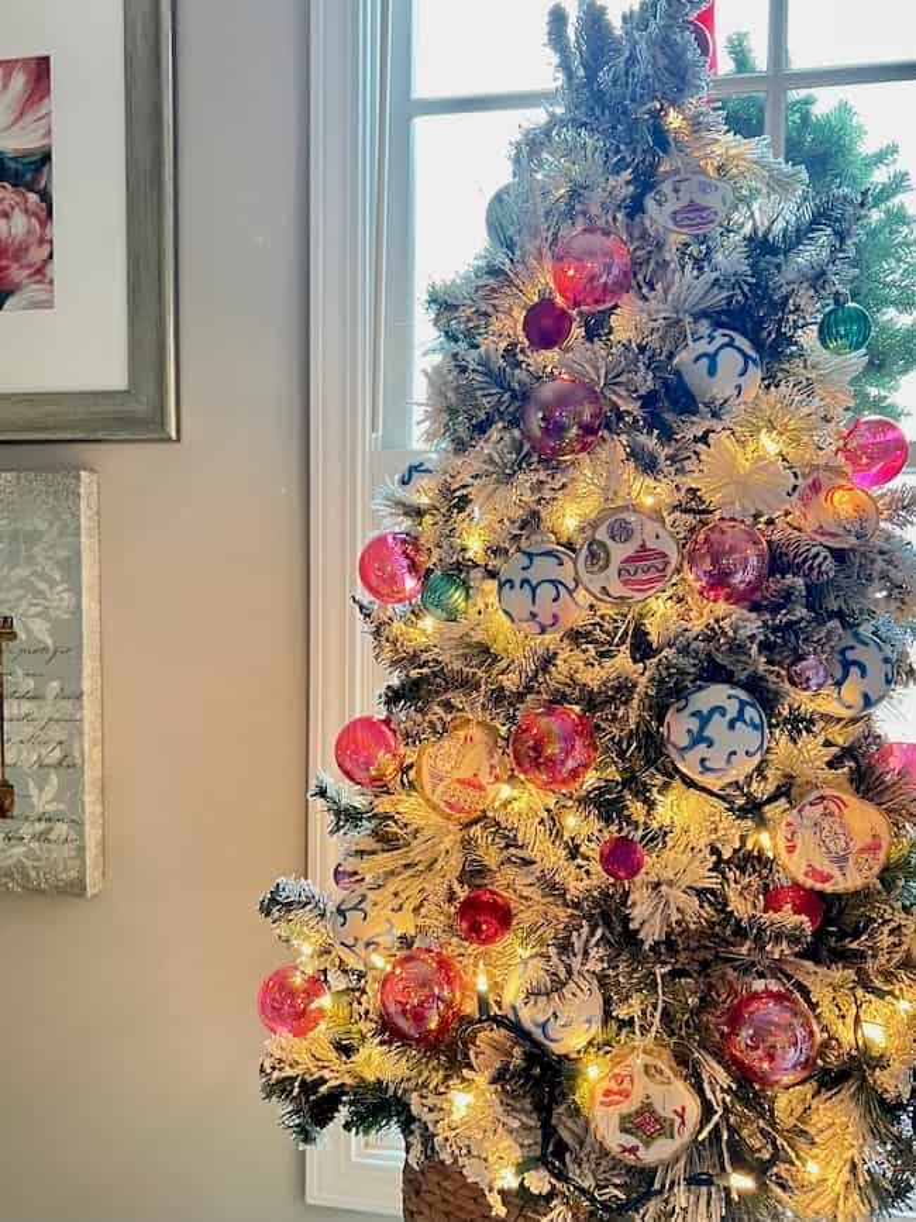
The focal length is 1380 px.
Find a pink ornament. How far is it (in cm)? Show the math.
Position in the image: (554, 747)
Opposite edges: (536, 709), (572, 788)
Apparent size = sqrt((572 - 536)^2 + (788 - 709)^2) = 87 px
Actual size ≈ 6.8 cm
Distance = focal length * actual size / apparent size = 1380 * 6.8 / 87 = 107.9 cm
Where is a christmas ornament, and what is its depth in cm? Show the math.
Position in the image: (644, 1108)
Opposite edges: (633, 1045), (655, 1164)
Apparent size = sqrt((655 - 633)^2 + (1164 - 1045)^2) = 121 px
Actual size ≈ 9.3 cm
Distance = focal length * actual size / apparent size = 1380 * 9.3 / 121 = 106.1 cm
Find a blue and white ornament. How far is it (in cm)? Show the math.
Position in the image: (716, 735)
Opposite edges: (692, 688), (740, 780)
Apparent size = sqrt((740 - 692)^2 + (780 - 688)^2) = 104 px
Actual size ≈ 7.9 cm
Distance = focal length * actual size / apparent size = 1380 * 7.9 / 104 = 104.8 cm
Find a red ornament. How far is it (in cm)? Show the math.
Position in the image: (771, 1038)
Opposite edges: (746, 994), (798, 1081)
Apparent size = sqrt((798 - 746)^2 + (1081 - 994)^2) = 101 px
Actual size ≈ 7.8 cm
Distance = focal length * actual size / apparent size = 1380 * 7.8 / 101 = 106.6 cm
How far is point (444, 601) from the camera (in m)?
1.163
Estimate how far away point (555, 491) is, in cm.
112.2
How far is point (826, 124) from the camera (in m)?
1.481
